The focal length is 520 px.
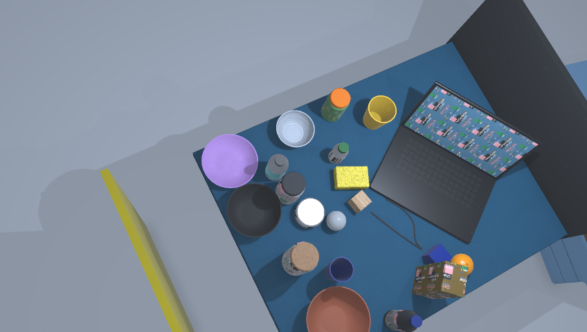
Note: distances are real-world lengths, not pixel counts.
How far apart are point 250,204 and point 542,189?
0.932 metres

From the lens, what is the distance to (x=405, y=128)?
5.377ft

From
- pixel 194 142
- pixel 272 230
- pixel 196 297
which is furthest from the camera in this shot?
pixel 194 142

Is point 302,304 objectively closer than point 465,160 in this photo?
Yes

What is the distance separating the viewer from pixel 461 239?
157.4 centimetres

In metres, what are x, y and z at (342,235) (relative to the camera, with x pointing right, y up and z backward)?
(0.142, -0.203, -1.528)

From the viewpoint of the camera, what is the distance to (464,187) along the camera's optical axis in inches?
63.73

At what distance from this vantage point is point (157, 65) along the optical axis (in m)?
2.405

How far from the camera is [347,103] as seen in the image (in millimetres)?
1505

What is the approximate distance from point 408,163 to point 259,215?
1.602 feet

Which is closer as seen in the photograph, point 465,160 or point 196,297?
point 465,160

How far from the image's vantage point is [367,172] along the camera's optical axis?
1552mm

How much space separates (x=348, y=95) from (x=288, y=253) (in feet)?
1.600

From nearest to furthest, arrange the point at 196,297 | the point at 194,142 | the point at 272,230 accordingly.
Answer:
the point at 272,230
the point at 196,297
the point at 194,142

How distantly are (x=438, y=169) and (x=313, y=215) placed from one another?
43.2 cm

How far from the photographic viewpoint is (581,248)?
204.0 cm

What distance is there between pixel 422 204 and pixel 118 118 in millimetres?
1408

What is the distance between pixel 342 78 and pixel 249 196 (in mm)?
1215

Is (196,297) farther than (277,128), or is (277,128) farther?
(196,297)

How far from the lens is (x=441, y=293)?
1368 millimetres

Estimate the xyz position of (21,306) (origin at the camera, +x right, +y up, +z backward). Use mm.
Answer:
(-1063, -549, -2050)

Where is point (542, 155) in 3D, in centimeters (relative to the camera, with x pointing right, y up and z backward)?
(76.2, 3.3, -160.4)

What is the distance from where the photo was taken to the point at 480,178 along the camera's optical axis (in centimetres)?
163.5
